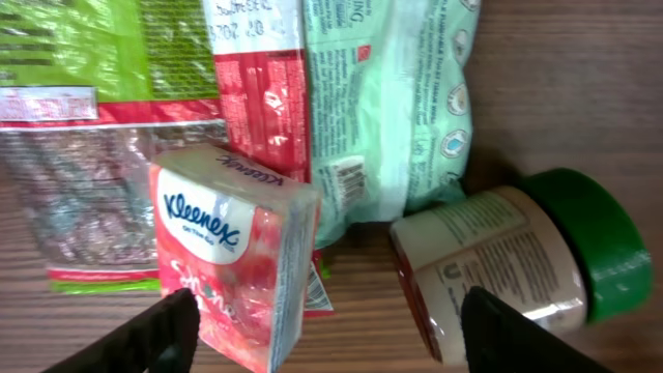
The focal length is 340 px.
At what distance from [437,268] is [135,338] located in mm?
100

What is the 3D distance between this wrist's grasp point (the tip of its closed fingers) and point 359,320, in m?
0.12

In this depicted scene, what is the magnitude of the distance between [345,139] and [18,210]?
16.5cm

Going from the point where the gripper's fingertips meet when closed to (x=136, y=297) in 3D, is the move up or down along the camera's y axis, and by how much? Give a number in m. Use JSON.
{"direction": "down", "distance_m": 0.029}

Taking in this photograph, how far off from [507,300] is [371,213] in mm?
66

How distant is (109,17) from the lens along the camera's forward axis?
0.12 m

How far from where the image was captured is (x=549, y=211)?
0.428 ft

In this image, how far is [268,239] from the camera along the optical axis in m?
0.10

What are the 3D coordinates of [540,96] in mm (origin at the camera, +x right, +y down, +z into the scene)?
(100, -43, 160)

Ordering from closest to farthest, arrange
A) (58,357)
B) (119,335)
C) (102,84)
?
(119,335) < (102,84) < (58,357)

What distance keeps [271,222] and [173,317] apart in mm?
34

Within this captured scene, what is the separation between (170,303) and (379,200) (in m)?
0.10

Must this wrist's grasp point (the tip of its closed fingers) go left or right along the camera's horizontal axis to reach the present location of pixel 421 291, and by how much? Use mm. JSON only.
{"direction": "right", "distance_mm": 34}

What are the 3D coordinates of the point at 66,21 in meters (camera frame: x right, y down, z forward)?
(-0.091, -0.057, 0.114)

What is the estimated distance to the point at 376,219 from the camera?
16.4cm

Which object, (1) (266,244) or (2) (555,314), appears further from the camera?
(2) (555,314)

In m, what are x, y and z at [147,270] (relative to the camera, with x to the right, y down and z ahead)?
(-0.085, 0.038, 0.153)

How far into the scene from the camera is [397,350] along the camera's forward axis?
219 mm

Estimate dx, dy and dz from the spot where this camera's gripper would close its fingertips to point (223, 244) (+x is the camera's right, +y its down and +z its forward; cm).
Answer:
(-3.2, -1.7, 0.6)

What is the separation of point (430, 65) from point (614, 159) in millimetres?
131

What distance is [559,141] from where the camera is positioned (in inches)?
6.70

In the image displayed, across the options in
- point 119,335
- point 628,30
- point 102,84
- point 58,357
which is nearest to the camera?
point 119,335

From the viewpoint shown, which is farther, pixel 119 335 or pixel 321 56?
pixel 321 56

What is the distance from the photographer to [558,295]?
121 mm

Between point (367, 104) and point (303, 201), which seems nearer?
point (303, 201)

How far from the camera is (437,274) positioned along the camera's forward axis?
0.13m

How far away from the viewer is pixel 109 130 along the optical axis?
0.13 m
